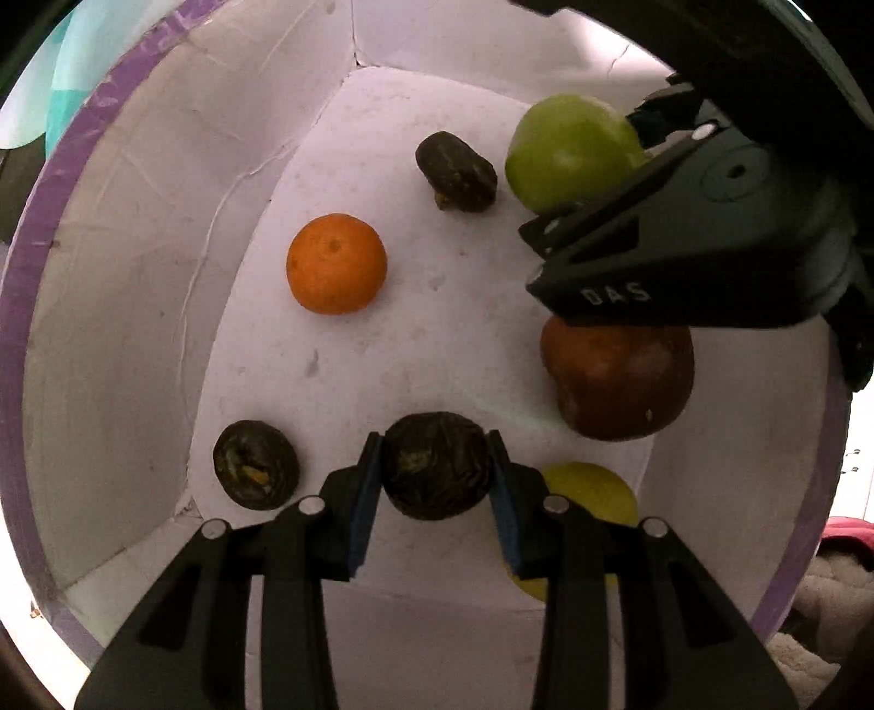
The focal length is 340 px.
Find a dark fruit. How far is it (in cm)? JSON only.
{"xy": [436, 465], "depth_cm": 9.6}
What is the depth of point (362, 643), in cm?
10.8
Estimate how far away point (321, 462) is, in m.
0.149
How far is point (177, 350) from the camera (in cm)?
11.8
